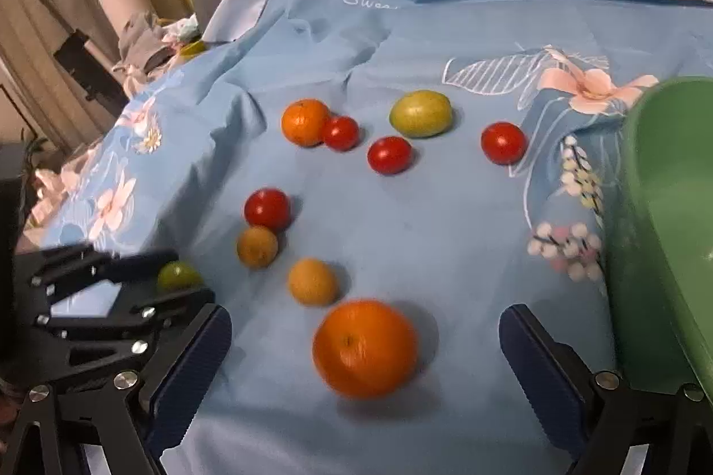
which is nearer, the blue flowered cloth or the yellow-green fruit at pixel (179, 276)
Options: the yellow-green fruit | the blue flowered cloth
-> the blue flowered cloth
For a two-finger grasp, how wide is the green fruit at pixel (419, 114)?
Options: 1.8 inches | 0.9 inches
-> 1.8 inches
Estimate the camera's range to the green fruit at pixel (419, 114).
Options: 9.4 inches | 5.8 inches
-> 9.4 inches
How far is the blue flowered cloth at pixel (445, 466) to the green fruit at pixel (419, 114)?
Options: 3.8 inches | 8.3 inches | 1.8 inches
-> 8.3 inches
